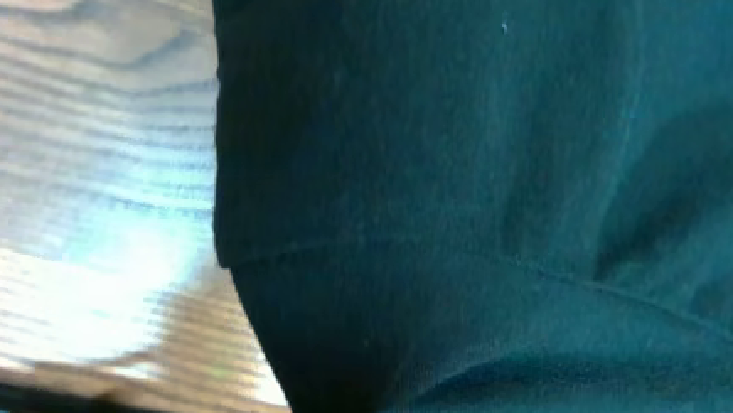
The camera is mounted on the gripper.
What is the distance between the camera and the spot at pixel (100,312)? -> Roughly 26.1cm.
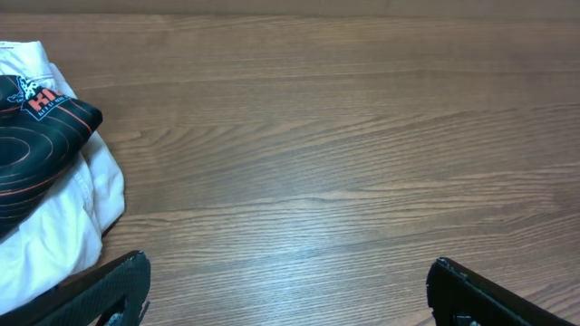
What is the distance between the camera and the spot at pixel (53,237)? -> Roughly 27.1cm.
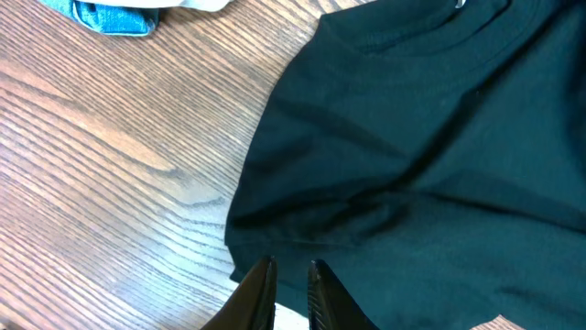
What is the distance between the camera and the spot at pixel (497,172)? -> Roughly 20.0cm.
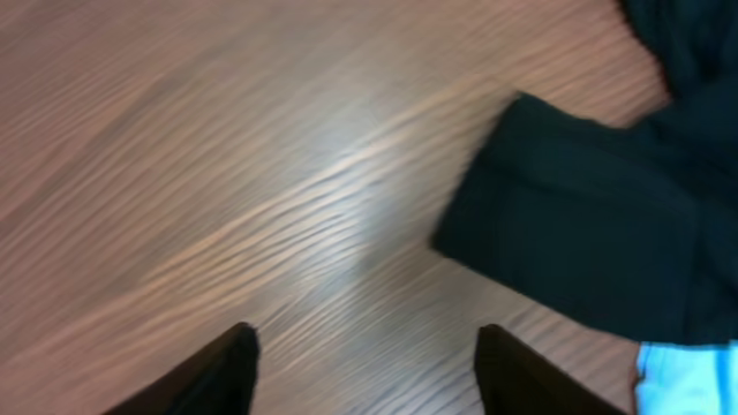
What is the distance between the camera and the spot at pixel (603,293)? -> Roughly 25.8cm.
